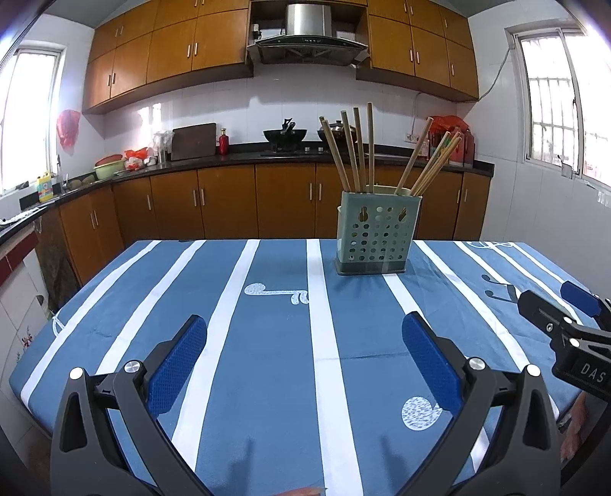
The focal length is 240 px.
Which is further off, the surface at (137, 83) or the surface at (382, 363)? surface at (137, 83)
Which is further off, the surface at (387, 246) or the surface at (400, 116)? surface at (400, 116)
Which is further off, the surface at (321, 151) or the surface at (183, 299)? surface at (321, 151)
how about the surface at (189, 410), is it farther than 14 inches from the camera
Reply YES or NO. NO.
Give me the direct distance from the surface at (183, 299) to the surface at (387, 246). Give it in inches. Round it. Digits only. 13
